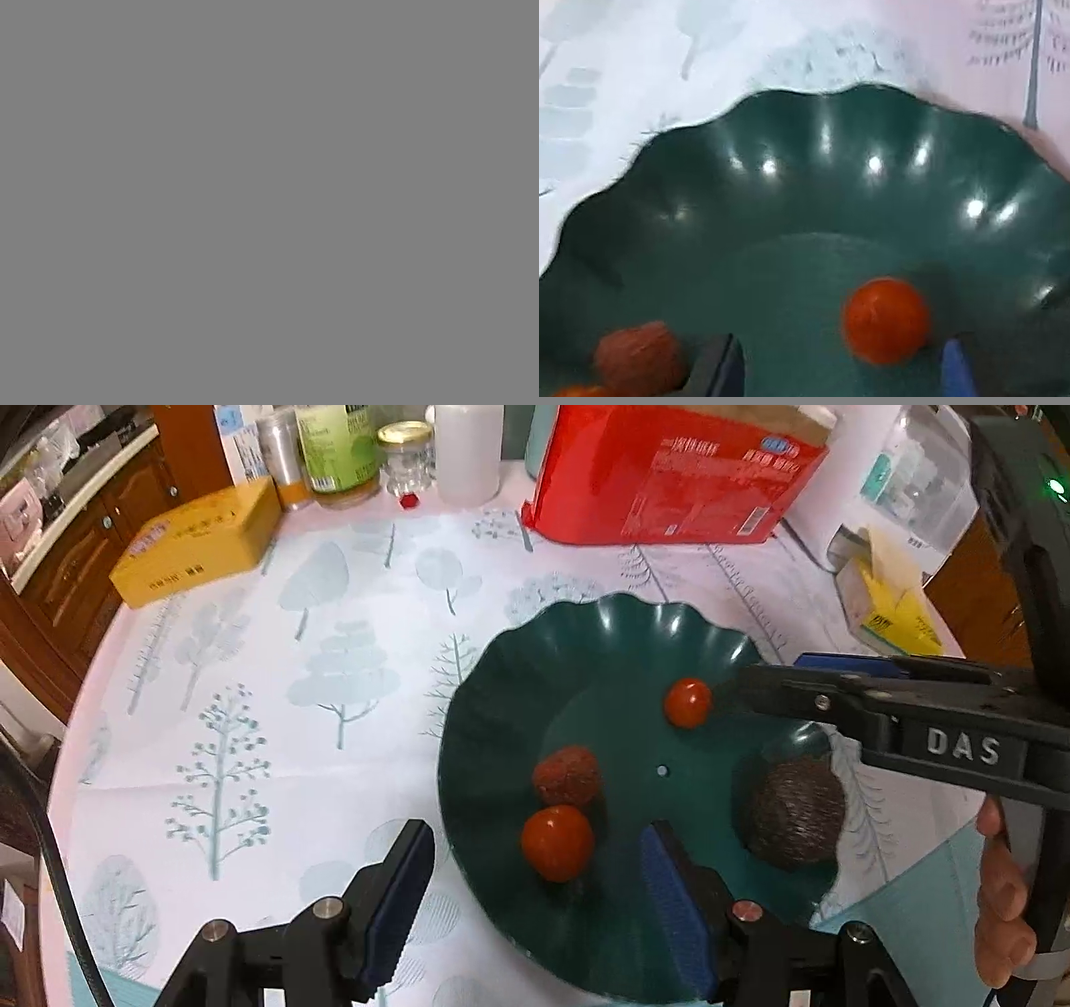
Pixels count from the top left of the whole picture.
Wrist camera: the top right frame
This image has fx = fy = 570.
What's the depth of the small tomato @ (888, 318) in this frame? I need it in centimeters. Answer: 16.8 centimeters
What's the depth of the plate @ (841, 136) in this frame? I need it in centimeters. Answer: 21.2 centimeters
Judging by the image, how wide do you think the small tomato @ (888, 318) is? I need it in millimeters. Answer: 28 millimeters
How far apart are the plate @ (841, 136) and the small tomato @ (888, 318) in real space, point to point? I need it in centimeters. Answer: 7.5 centimeters
